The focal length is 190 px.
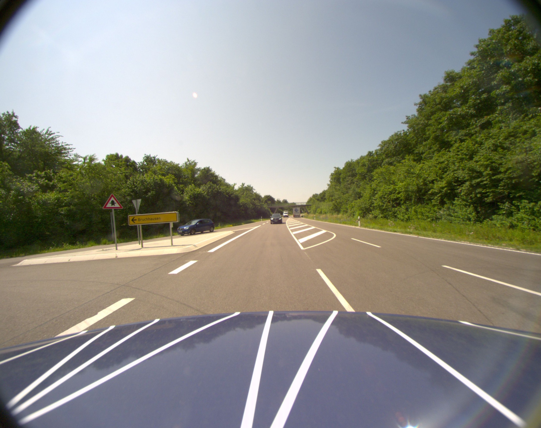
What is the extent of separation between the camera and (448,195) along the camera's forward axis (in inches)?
581

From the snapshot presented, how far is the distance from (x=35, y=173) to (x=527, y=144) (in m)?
43.9

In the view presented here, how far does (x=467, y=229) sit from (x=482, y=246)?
3.86 meters

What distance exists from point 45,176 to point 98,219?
773 centimetres

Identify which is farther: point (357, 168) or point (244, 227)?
point (357, 168)

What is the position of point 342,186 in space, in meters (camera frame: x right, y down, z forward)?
(19.64, -8.03, 52.59)

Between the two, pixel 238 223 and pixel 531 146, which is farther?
pixel 238 223

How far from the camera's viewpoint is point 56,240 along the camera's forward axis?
1640cm

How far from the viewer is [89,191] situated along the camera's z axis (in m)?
19.1

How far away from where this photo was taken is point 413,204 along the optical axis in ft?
62.4

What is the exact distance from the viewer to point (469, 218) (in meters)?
13.3

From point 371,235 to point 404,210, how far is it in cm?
926

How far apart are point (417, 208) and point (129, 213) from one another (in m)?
28.2

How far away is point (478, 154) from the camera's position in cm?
1352

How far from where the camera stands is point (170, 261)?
7233 millimetres

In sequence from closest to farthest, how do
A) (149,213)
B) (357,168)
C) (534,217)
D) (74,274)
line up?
(74,274), (534,217), (149,213), (357,168)

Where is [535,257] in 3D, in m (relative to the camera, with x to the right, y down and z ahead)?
(8.65, 1.36, 6.22)

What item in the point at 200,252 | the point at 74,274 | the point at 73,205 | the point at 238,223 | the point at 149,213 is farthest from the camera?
the point at 238,223

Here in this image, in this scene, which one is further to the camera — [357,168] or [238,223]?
[357,168]

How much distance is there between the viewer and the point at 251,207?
172 ft

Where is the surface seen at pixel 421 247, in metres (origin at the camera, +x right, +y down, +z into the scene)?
(6.64, 1.40, 8.40)

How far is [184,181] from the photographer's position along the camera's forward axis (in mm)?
36522

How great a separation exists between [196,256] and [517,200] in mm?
20078
